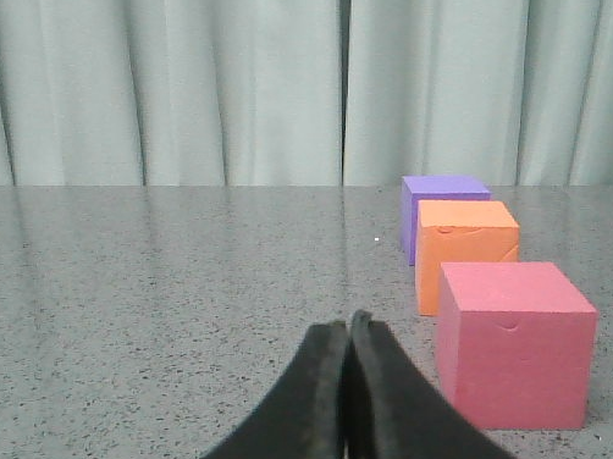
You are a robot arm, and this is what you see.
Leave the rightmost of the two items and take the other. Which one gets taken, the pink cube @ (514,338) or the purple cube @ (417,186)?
the purple cube

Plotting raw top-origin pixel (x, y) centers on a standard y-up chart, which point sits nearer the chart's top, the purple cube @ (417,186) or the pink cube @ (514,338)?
the pink cube

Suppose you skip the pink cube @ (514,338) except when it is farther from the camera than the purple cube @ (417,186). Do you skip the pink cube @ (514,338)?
yes

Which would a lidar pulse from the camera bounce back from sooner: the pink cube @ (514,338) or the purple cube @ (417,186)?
the pink cube

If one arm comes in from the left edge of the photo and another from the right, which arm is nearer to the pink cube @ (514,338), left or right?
right

